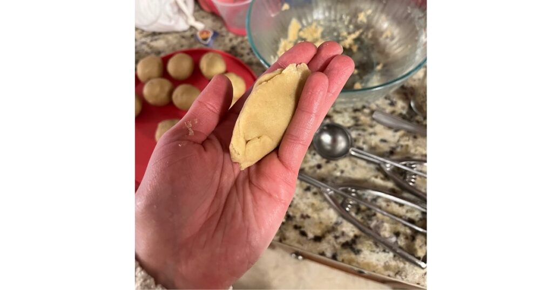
The stainless steel utensil at (357,223) width, in centimeters?
Answer: ~4.6 cm
The stainless steel utensil at (357,223) — depth, in centimeters?
Answer: ~39.3 cm
Report the depth value at the metal cookie scoop at (343,147). In centimeters, please.
Answer: ~43.7 cm
